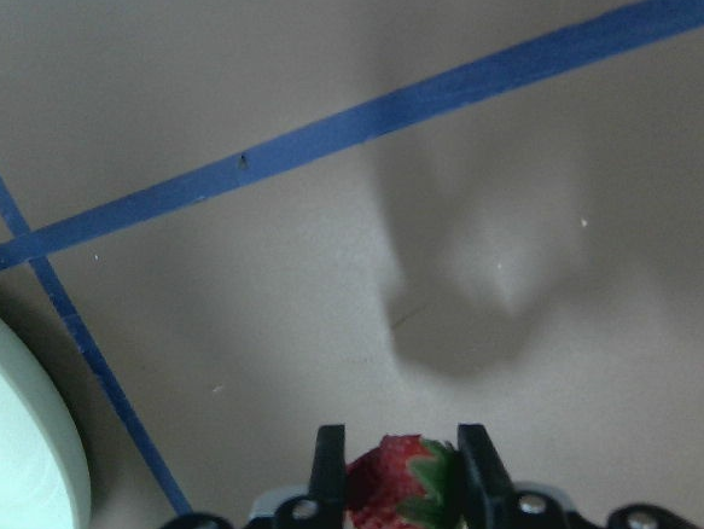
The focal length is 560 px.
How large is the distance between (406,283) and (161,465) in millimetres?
145

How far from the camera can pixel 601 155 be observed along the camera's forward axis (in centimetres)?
14.1

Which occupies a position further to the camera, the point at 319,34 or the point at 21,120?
the point at 21,120

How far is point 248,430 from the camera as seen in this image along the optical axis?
21.8 centimetres

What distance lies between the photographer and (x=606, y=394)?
0.548 feet

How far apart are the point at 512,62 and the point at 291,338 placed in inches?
4.40

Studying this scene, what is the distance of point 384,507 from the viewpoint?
137mm

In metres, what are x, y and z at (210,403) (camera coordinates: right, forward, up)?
(-0.055, 0.218, -0.054)

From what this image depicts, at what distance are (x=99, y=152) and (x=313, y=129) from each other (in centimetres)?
7.7

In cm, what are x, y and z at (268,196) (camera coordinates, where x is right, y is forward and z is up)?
(-2.6, 17.4, 2.1)

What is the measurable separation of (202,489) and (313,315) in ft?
0.36

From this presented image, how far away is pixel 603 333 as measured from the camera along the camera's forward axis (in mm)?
159

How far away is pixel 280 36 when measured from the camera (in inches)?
6.00

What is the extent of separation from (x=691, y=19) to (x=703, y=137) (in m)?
0.03

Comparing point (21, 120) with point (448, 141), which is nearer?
point (448, 141)

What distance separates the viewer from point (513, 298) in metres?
0.16

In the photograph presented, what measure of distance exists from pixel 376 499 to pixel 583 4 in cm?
12.8

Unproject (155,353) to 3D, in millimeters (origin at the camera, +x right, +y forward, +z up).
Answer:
(-75, 215, -34)

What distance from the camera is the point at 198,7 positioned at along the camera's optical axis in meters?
0.16

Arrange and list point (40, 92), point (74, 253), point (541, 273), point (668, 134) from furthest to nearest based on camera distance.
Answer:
point (74, 253) > point (40, 92) > point (541, 273) > point (668, 134)

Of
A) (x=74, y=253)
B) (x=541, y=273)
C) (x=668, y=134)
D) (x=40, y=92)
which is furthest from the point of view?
(x=74, y=253)

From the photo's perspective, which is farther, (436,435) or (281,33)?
(436,435)

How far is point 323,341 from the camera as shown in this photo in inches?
7.47
